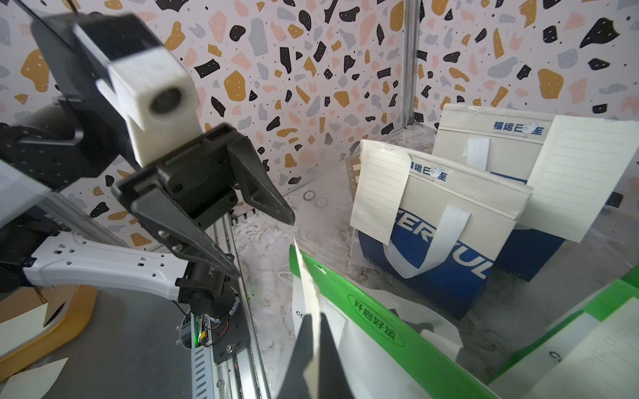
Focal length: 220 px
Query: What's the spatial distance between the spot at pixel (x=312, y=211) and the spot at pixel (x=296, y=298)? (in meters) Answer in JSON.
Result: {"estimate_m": 0.388}
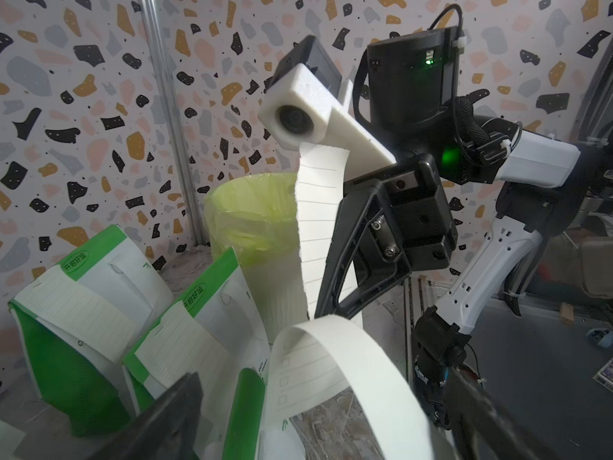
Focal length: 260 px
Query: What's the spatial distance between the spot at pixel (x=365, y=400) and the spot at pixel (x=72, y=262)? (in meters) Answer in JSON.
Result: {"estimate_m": 0.483}
